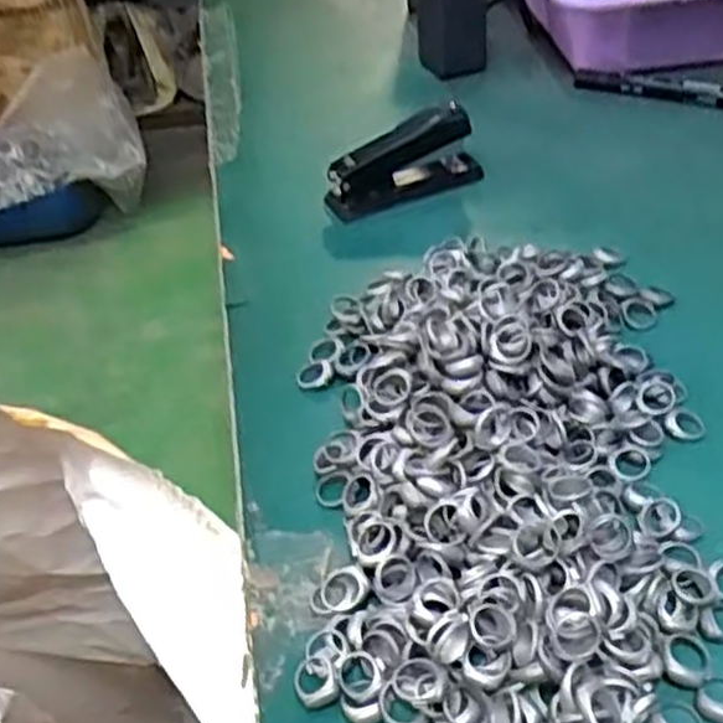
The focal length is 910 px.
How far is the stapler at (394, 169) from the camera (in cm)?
70.1
